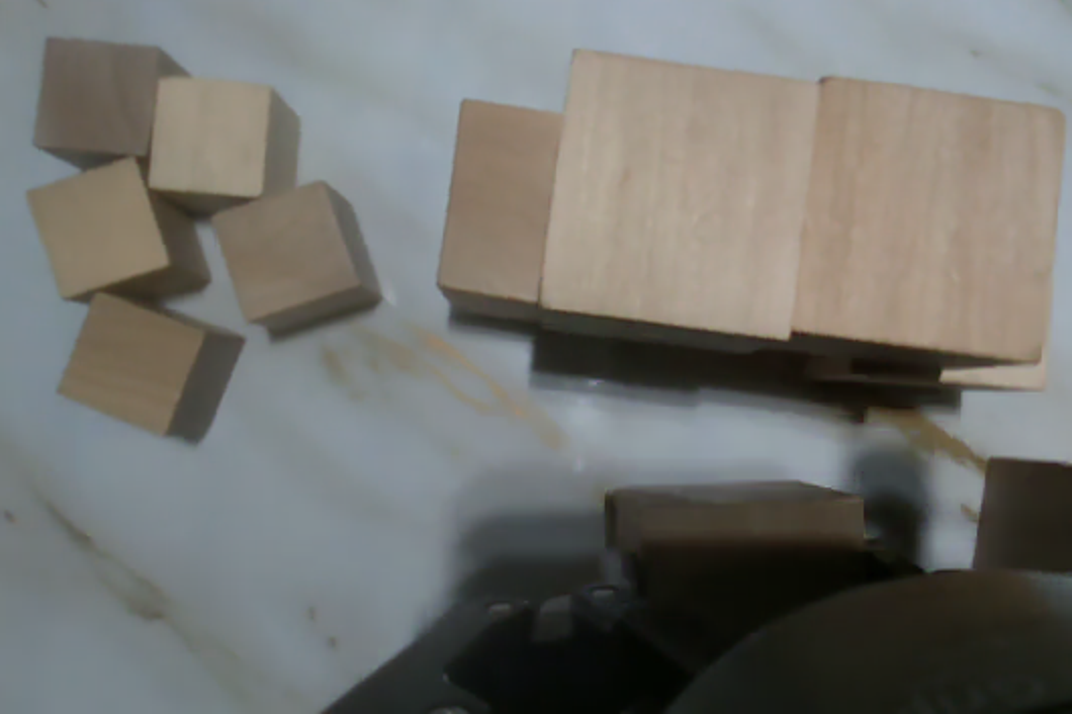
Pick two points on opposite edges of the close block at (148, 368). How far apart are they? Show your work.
Actual size ≈ 2.9 cm
Opposite edges: (129, 421), (170, 313)
Size in the image = sqrt((170 - 129)^2 + (421 - 313)^2) = 116 px
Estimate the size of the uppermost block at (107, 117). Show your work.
Actual size ≈ 3.0 cm
Opposite edges: (102, 163), (117, 45)
Size in the image = sqrt((117 - 102)^2 + (163 - 45)^2) = 119 px
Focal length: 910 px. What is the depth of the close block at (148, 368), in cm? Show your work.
Distance = focal length * actual size / size in the image = 910 * 2.9 / 116 = 22.8 cm
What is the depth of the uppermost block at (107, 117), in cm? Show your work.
Distance = focal length * actual size / size in the image = 910 * 3.0 / 119 = 22.9 cm
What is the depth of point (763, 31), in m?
0.273
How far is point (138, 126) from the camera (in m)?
0.236
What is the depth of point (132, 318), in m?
0.234
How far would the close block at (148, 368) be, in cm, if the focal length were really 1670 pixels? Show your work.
Distance = focal length * actual size / size in the image = 1670 * 2.9 / 116 = 41.8 cm
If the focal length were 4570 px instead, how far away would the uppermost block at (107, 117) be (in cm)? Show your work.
Distance = focal length * actual size / size in the image = 4570 * 3.0 / 119 = 115.2 cm
